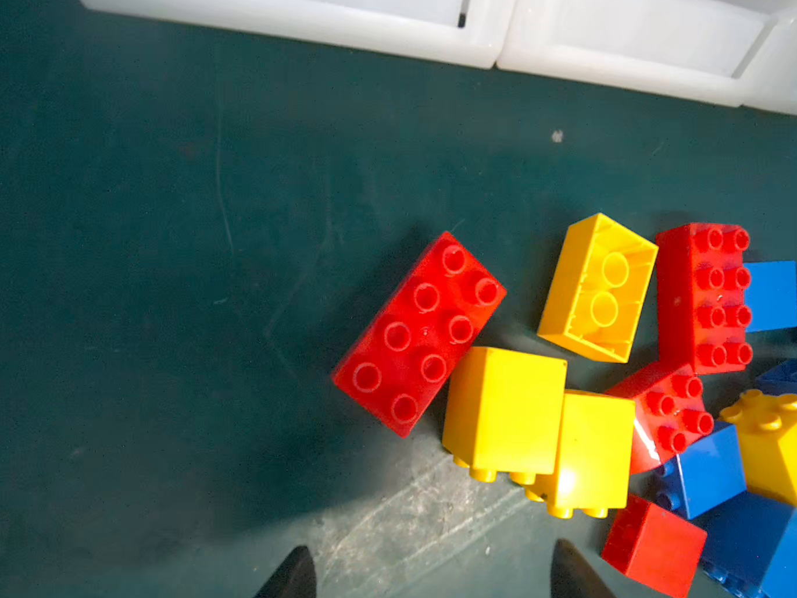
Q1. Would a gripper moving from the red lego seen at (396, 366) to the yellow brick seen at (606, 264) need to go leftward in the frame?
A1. no

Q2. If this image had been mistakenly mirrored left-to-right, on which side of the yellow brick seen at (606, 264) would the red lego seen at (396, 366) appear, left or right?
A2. right

